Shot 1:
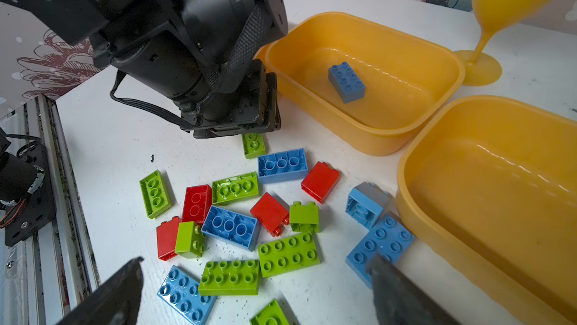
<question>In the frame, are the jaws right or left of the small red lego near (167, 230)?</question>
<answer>Right.</answer>
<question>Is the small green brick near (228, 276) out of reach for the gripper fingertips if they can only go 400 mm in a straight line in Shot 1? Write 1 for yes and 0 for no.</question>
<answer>0</answer>
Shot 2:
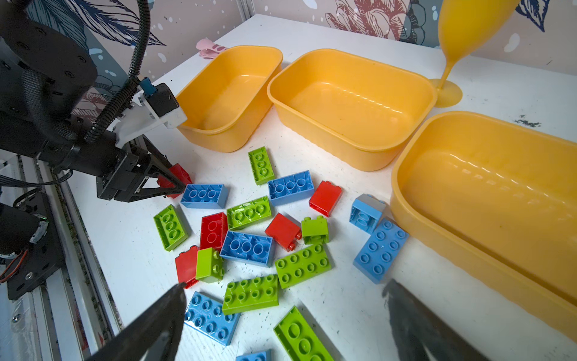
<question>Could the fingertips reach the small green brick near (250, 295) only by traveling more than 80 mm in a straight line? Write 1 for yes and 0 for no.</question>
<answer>1</answer>
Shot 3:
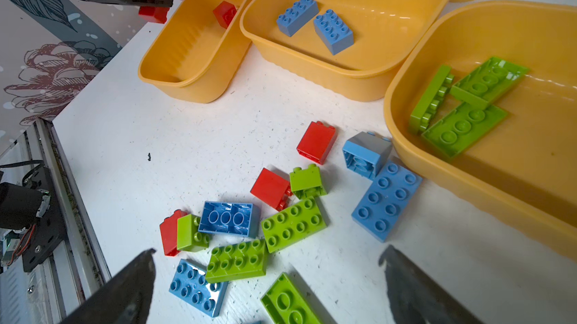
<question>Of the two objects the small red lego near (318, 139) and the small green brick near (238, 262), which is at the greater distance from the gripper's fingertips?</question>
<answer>The small red lego.</answer>
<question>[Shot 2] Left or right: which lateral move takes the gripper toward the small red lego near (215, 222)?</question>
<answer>Left.</answer>
